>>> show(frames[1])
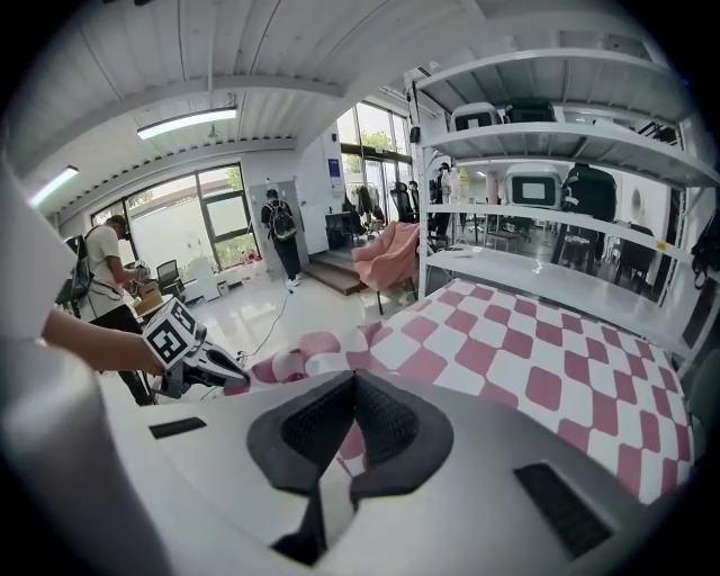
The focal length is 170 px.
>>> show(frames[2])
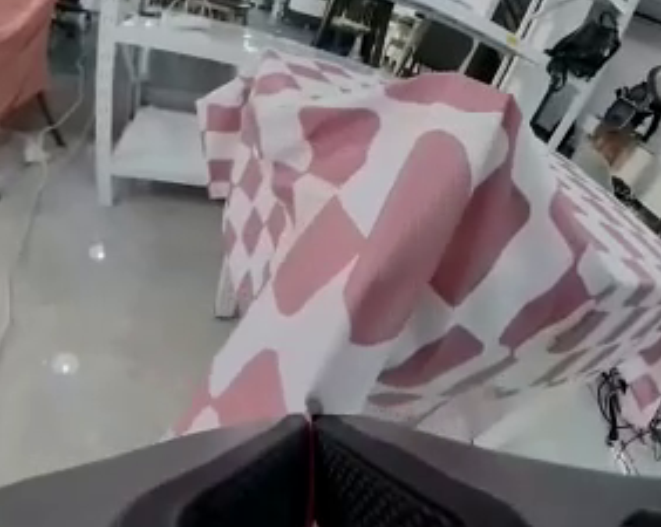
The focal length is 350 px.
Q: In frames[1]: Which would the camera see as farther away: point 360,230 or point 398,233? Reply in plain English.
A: My answer is point 360,230.
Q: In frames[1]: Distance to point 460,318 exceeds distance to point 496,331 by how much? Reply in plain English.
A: Approximately 0.06 m.
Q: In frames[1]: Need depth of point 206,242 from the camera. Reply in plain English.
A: Estimated at 2.67 m.
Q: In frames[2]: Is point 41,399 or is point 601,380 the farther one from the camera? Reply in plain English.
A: Point 601,380, I'd say.
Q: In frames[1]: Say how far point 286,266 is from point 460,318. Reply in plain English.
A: Close to 2.78 m.
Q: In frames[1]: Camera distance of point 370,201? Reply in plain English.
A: About 4.28 m from the camera.
